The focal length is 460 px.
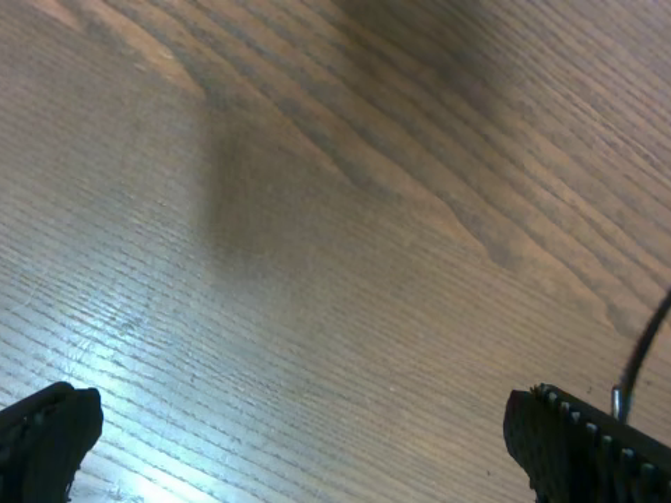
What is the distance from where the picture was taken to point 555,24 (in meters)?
0.243

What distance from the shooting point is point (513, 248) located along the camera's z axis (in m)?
0.245

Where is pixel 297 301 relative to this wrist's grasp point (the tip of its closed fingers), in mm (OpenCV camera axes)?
(-11, -10, 125)

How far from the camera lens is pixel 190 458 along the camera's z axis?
0.214 m

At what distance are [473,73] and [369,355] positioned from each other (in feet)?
0.498

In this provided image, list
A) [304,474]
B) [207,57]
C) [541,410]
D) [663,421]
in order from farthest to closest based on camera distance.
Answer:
[663,421] → [304,474] → [207,57] → [541,410]

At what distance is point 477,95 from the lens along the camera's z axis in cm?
23.5

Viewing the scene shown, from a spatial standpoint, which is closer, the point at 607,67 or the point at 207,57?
the point at 207,57

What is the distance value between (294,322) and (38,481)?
147 mm

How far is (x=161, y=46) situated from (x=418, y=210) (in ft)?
0.469

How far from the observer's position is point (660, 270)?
0.880ft

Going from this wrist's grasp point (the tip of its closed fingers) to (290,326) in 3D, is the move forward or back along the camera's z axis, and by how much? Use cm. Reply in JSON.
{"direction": "forward", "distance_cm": 12.5}

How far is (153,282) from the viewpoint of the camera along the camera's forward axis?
0.204 m

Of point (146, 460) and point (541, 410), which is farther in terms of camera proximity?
point (146, 460)

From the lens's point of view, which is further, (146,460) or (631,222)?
(631,222)

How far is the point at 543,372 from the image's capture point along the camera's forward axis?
0.255m

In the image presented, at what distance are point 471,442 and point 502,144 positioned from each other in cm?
15.8

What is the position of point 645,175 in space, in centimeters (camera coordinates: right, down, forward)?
(17.1, -4.2, 26.2)

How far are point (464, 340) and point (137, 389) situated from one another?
0.541 feet

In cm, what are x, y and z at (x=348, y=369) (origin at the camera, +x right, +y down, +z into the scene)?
(0.6, 5.9, 22.9)

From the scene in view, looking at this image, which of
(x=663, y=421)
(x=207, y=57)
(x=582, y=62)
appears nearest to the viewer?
(x=207, y=57)

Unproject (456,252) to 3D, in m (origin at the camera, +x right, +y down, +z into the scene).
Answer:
(0.061, 0.000, 0.238)

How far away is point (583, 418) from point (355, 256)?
0.495 feet

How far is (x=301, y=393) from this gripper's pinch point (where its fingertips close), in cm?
13.4

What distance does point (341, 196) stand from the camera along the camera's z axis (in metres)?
0.222

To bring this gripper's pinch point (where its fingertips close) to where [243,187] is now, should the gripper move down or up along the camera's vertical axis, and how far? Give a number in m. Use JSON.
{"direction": "up", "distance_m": 0.064}

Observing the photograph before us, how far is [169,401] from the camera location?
20.9cm
